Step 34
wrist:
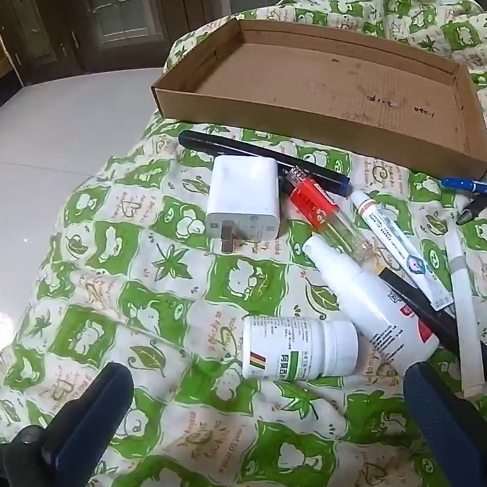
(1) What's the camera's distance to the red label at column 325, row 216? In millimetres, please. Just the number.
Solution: 202
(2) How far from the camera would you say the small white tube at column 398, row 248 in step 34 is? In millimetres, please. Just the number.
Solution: 192
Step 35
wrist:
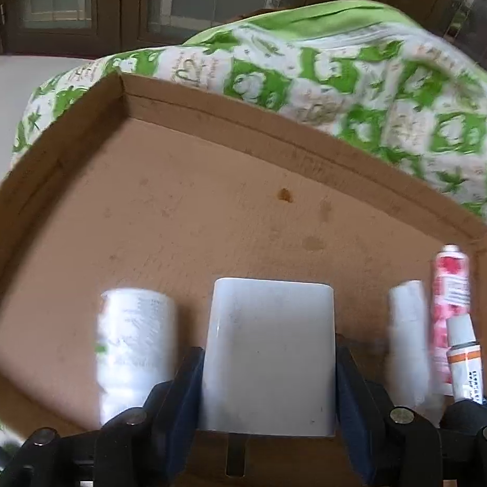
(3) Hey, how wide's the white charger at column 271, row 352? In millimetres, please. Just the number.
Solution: 44
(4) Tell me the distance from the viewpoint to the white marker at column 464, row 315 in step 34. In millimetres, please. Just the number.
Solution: 161
